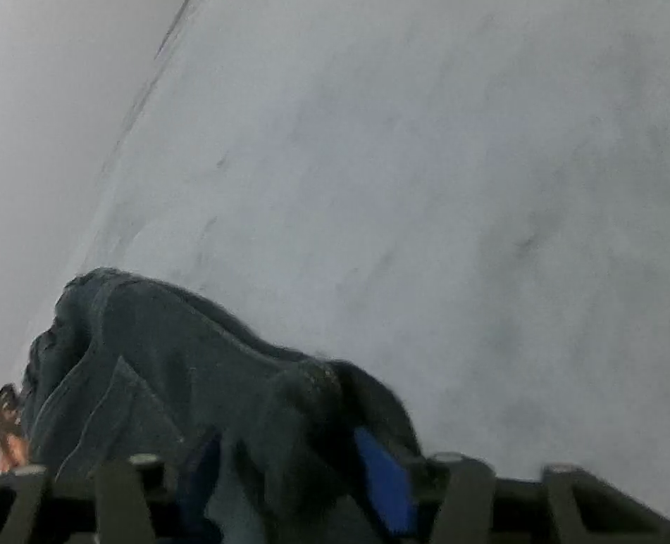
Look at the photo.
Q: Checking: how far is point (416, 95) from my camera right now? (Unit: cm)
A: 23.8 centimeters
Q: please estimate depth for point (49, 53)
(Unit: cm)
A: 140.6 centimeters
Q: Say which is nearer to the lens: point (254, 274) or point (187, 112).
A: point (254, 274)
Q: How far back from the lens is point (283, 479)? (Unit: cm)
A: 13.5 centimeters
